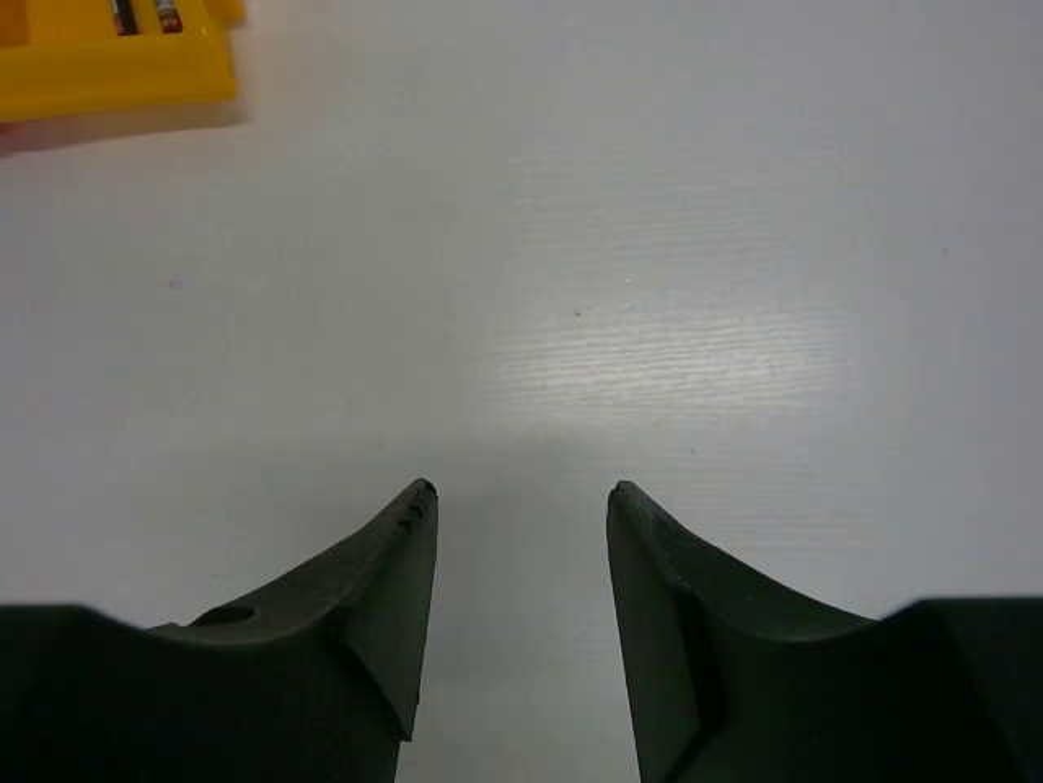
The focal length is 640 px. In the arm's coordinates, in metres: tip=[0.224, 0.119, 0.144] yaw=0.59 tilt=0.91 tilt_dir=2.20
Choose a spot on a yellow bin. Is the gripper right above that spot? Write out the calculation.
Yellow bin: at (67, 64)
Where the gripper would land: (540, 468)
Error right in the picture ≈ -0.202 m
Error up in the picture ≈ 0.178 m
Picture right, in the arm's axes = (cos(yaw), sin(yaw)) = (cos(0.59), sin(0.59)) = (0.831, 0.556)
Picture up, in the arm's axes = (-sin(yaw), cos(yaw)) = (-0.556, 0.831)
Move = error right · picture right + error up · picture up = -0.202 · (0.831, 0.556) + 0.178 · (-0.556, 0.831) = (-0.267, 0.036) m
Goal = tip + move = (0.224, 0.119) + (-0.267, 0.036) = (-0.043, 0.155) m
Distance to move = √((-0.267)² + 0.036²) = 0.269 m
Lined up (within 0.02 m)? 0.269 ≥ 0.02, so no
